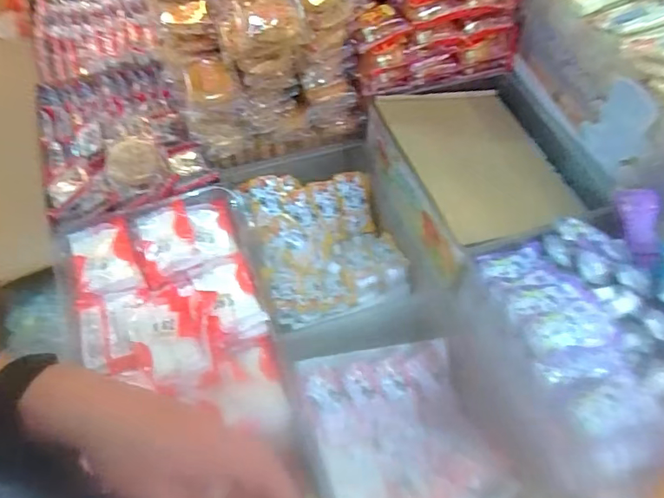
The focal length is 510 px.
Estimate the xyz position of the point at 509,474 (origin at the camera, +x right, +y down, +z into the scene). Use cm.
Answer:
(21.8, 27.8, 63.3)

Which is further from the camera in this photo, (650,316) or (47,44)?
(47,44)

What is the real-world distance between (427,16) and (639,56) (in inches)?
10.80

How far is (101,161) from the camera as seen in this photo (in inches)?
31.09

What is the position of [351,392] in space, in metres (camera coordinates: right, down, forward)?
(0.026, 0.195, 0.695)

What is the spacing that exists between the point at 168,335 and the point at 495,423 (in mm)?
434

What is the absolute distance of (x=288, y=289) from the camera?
756 mm

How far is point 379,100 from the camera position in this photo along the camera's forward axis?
0.791 meters

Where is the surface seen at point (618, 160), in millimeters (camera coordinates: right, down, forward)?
(381, -119, 687)

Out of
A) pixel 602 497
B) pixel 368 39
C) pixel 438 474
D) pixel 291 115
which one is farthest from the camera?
pixel 291 115

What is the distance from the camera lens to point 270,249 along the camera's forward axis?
0.786 meters

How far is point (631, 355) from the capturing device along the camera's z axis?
584 mm

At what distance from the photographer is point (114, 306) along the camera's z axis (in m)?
0.667

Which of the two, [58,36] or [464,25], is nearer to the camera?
[464,25]

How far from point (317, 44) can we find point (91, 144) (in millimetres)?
393

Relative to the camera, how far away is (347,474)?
638 mm

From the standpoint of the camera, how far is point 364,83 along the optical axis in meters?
0.771

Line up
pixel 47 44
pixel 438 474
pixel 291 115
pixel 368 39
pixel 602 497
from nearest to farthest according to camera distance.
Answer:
pixel 602 497, pixel 438 474, pixel 368 39, pixel 291 115, pixel 47 44

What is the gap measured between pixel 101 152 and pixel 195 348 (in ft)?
1.260

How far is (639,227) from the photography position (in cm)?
65.3

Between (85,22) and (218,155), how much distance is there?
1.846ft

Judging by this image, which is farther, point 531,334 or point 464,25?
point 464,25

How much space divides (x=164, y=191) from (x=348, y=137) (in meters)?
0.306
